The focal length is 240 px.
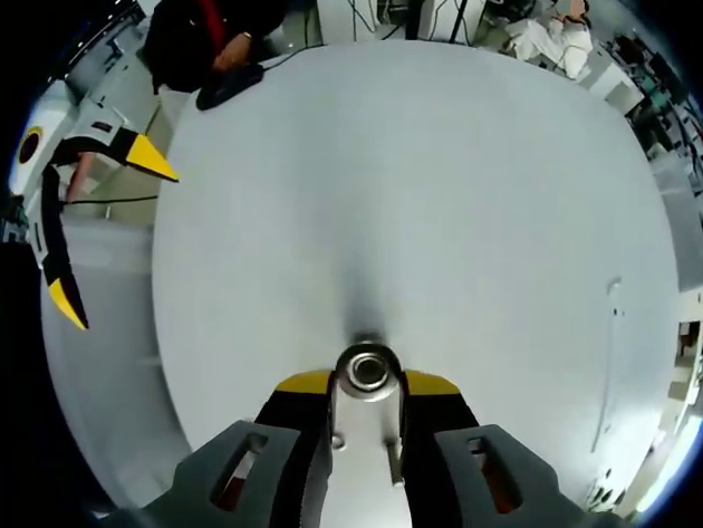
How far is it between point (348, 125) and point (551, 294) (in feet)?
0.901

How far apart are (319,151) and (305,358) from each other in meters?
0.193

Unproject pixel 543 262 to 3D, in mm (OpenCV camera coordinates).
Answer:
(195, -2, 181)

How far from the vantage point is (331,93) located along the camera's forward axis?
22.9cm

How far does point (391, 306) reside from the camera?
186 mm

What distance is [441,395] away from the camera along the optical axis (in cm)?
7.6

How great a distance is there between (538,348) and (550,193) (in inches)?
6.87

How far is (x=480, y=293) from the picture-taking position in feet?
0.599

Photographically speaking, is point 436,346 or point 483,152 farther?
point 483,152

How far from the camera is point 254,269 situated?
0.199m

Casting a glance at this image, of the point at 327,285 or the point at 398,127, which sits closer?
the point at 327,285

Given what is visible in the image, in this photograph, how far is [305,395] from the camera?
74 mm

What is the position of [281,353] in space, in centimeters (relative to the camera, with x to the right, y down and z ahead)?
(-6.0, 7.6, 18.6)

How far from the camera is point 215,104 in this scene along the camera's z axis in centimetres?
23.9

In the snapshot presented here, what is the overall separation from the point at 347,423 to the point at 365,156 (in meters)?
0.245

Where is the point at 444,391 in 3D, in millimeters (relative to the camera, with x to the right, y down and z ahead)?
(36, 50, 78)

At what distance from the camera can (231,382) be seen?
184 mm

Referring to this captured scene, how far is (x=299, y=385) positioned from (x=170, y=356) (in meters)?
0.222

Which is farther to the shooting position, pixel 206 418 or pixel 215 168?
pixel 215 168

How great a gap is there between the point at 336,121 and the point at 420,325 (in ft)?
0.718

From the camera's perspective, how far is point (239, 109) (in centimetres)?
23.7
